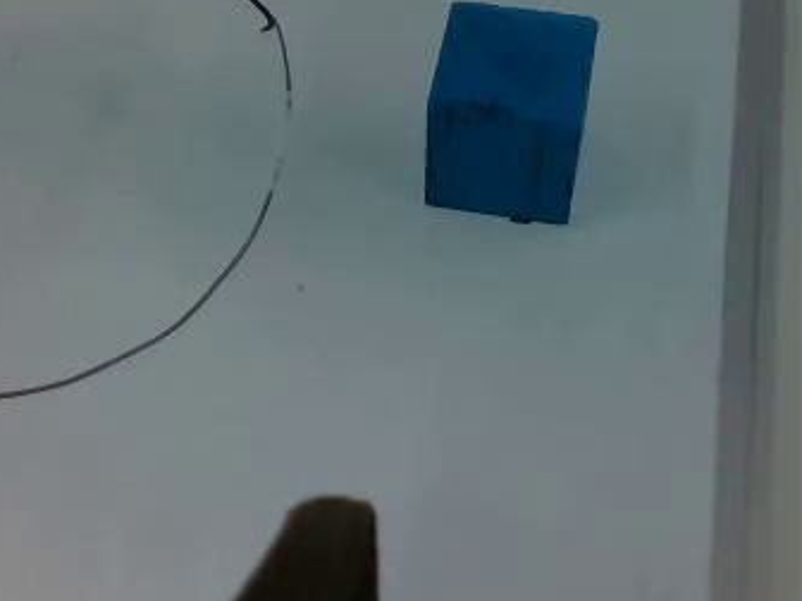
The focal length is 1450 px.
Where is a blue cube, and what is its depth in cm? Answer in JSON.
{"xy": [514, 65], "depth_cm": 46.7}
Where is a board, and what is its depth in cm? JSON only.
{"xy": [36, 156], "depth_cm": 51.3}
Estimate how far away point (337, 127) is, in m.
0.522
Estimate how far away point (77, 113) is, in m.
0.526
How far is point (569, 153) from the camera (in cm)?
46.2
